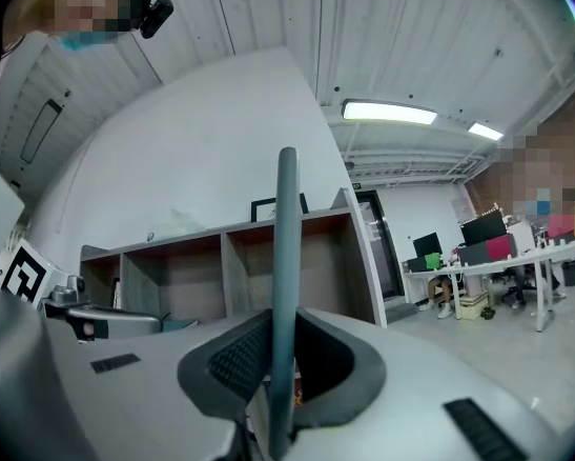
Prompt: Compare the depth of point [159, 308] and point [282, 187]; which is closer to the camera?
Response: Point [282, 187]

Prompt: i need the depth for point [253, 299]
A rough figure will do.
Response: 377 mm

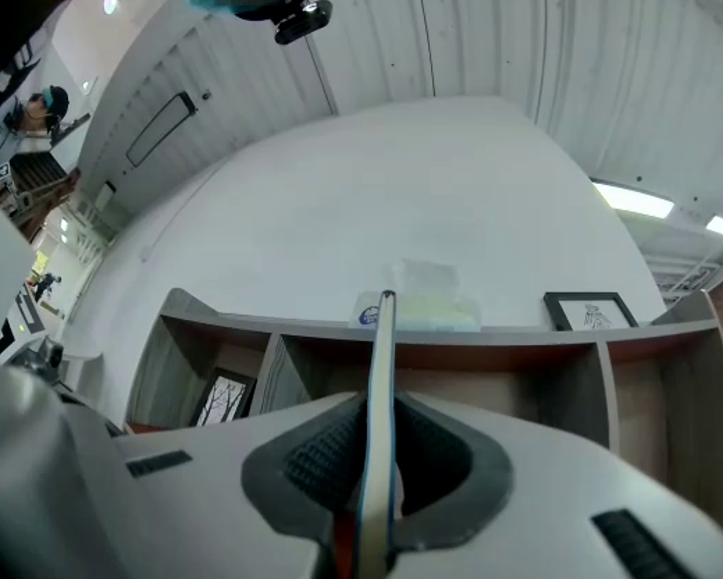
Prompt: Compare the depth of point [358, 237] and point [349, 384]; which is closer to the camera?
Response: Point [349, 384]

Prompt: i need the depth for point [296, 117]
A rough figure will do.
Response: 1329 mm

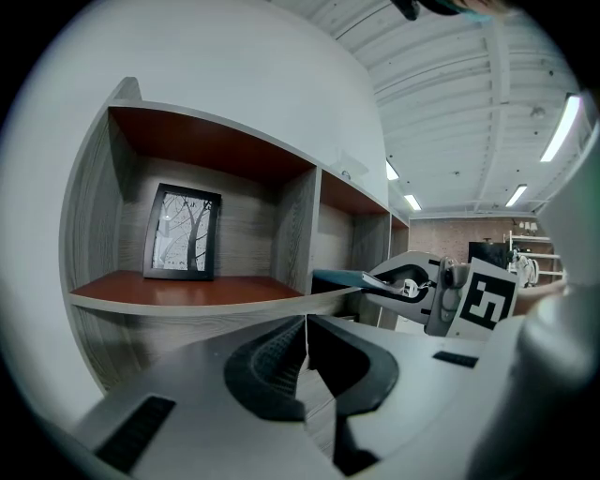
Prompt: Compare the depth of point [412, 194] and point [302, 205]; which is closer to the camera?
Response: Point [302, 205]

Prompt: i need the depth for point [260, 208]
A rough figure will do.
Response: 292 mm

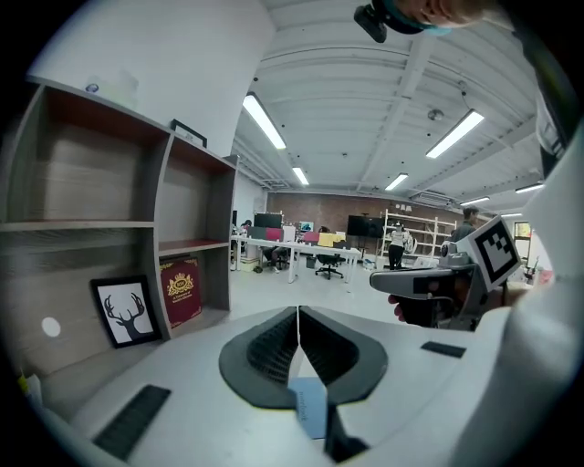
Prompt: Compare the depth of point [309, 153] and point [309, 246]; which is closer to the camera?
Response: Point [309, 246]

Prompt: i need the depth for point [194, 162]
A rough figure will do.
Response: 367 mm

